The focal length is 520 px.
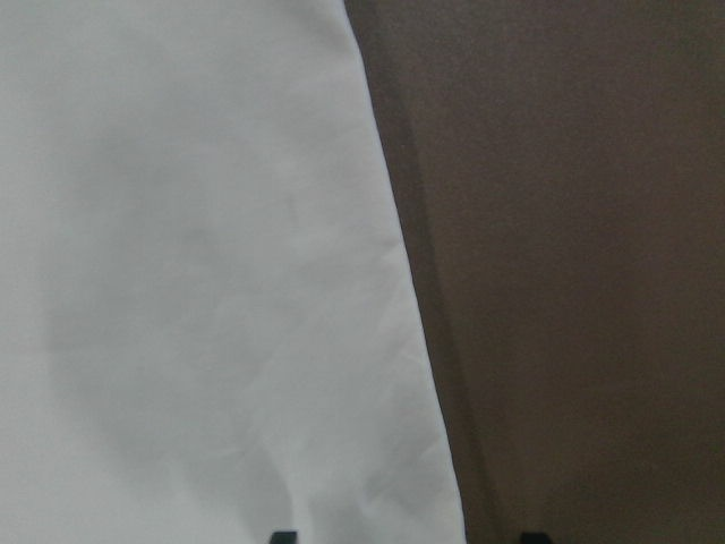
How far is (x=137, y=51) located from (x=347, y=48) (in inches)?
2.59

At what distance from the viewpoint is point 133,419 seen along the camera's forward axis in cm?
15.9

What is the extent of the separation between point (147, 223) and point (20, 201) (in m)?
0.043

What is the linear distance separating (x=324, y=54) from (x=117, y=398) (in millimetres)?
122

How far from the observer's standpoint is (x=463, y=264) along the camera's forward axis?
154mm

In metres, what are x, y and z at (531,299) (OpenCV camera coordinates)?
(0.049, 0.009, 0.152)

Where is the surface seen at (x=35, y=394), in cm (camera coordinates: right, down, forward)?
(-10.2, 3.9, 16.2)

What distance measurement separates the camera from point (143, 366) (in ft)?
0.524

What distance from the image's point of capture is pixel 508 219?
0.154 m

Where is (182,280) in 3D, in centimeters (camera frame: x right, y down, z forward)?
(-5.5, 0.3, 16.0)

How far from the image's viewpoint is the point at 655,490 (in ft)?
0.484

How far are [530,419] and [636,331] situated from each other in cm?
3.9

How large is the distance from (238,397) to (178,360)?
0.022 metres

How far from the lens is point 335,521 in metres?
0.154

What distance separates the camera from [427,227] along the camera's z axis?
156 mm

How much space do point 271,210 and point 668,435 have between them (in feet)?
0.433

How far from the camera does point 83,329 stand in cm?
16.2

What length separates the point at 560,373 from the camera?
0.151 metres
